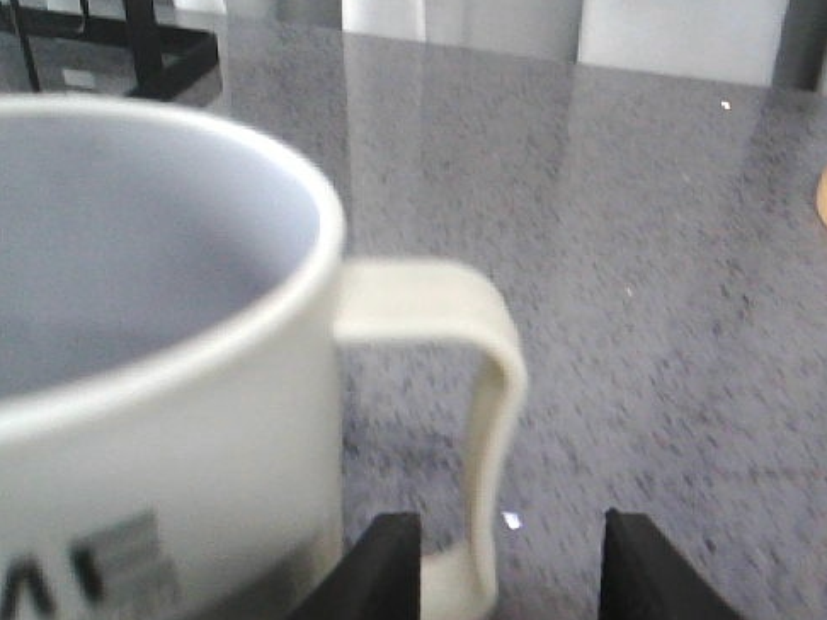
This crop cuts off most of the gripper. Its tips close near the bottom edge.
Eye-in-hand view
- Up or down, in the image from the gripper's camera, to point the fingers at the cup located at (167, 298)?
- Up.
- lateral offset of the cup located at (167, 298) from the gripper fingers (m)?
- 0.061m to the left.
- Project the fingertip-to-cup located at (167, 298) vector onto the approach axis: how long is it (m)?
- 0.040m.
